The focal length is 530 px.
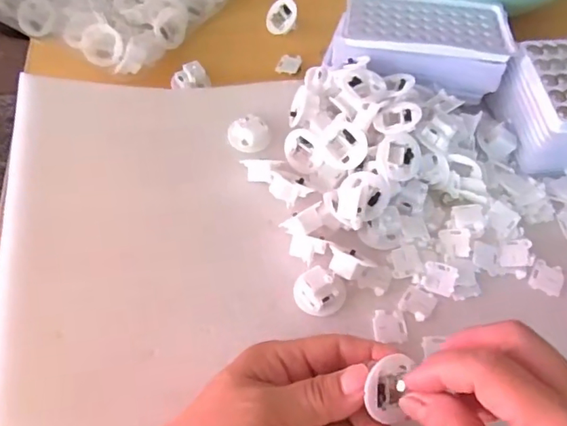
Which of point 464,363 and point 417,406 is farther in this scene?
point 417,406

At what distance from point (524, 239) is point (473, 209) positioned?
39mm

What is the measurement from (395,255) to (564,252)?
11.8 centimetres

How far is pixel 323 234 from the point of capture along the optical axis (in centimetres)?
35.7

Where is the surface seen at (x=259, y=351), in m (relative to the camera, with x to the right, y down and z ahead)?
(-0.013, 0.072, 0.274)

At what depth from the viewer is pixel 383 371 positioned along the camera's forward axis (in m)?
0.253

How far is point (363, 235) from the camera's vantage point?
361 mm

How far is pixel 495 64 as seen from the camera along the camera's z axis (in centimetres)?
39.2

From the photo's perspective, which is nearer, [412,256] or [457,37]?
[412,256]

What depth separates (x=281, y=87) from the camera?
0.430 metres

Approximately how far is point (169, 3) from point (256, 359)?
0.327 meters

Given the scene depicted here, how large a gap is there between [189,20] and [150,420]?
0.338 metres

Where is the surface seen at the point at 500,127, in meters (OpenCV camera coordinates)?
(0.162, -0.064, 0.393)

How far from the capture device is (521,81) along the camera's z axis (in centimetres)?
39.0

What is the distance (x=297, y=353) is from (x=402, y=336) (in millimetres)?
84

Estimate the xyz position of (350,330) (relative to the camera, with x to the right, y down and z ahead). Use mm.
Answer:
(42, 73, 329)

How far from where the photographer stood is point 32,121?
0.362 m

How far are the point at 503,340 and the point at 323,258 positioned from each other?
13.5 cm

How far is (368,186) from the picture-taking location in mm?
354

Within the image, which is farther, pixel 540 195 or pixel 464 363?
pixel 540 195

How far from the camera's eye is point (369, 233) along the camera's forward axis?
0.359 meters

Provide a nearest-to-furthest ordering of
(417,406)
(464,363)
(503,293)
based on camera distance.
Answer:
(464,363)
(417,406)
(503,293)

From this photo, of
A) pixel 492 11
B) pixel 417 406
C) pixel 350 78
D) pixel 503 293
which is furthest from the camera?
pixel 492 11
